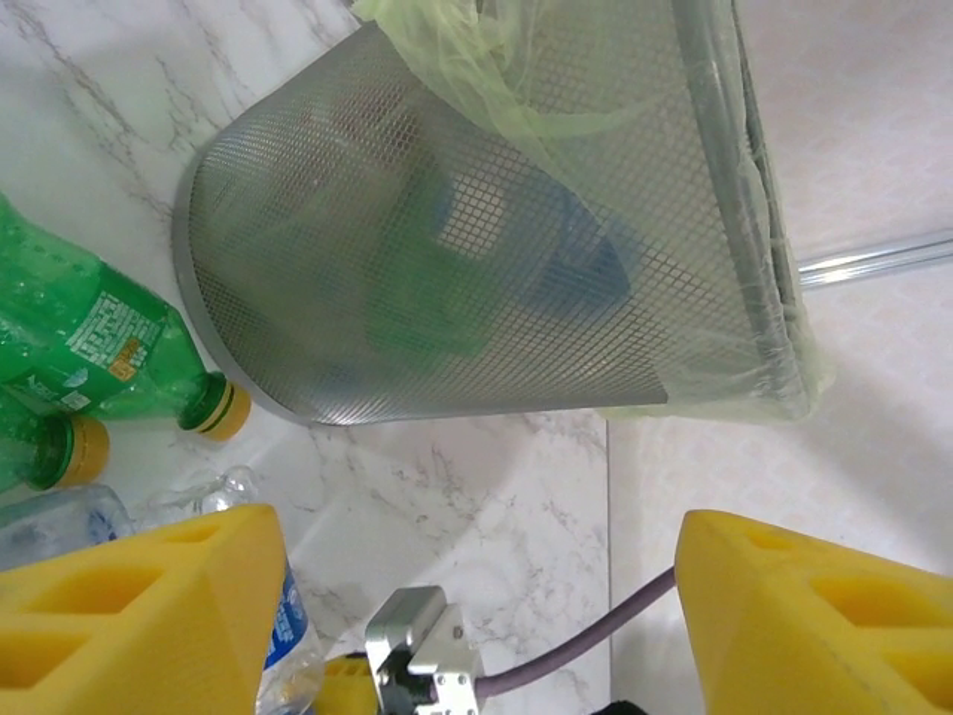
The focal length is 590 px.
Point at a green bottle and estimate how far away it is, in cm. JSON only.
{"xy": [94, 346], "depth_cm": 22.1}
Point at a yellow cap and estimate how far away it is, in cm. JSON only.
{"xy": [230, 416], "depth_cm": 28.4}
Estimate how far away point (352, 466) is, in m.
0.41
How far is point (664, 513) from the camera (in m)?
0.84
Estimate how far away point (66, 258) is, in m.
0.22
